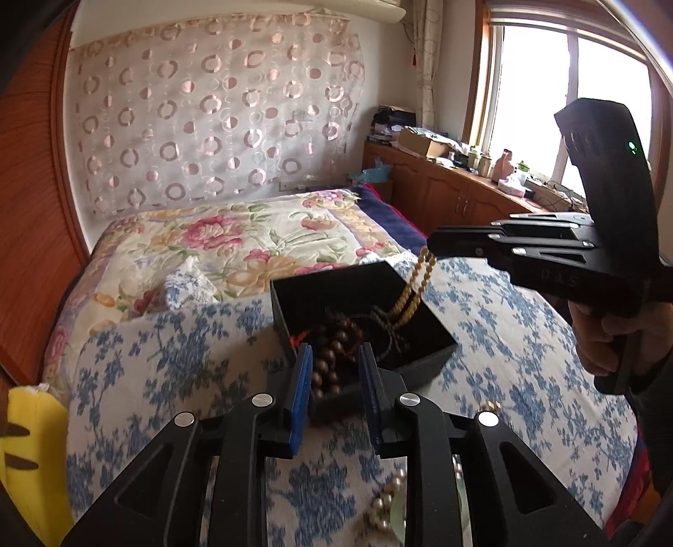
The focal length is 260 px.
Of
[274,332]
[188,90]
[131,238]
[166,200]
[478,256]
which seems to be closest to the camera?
[478,256]

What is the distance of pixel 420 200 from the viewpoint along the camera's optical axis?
1670mm

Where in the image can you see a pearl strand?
(385, 503)

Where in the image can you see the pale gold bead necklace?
(414, 286)

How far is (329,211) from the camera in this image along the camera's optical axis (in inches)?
48.01

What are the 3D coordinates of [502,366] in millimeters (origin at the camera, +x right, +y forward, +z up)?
(192, 244, -93)

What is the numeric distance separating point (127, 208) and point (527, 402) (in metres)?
2.317

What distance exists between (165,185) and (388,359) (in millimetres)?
2020

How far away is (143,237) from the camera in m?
0.887

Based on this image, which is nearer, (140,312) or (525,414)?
(525,414)

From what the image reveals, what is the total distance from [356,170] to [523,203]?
59.39 inches

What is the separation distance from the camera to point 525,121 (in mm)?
1157

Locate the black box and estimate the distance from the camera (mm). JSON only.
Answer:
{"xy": [425, 332], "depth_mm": 230}

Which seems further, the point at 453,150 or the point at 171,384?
the point at 453,150

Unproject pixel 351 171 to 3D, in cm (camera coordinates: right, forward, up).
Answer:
(13.1, 213.8, 101.9)

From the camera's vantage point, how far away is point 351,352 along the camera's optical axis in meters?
0.231

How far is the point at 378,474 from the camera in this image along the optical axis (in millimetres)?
158

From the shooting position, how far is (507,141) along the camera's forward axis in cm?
137.8

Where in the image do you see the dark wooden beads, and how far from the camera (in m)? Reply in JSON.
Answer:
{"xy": [334, 351], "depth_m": 0.225}

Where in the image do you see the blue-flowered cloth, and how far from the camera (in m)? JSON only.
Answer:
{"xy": [517, 349], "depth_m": 0.264}

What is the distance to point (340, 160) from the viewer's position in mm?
2019

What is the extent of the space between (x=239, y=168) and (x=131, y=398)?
1.947 m
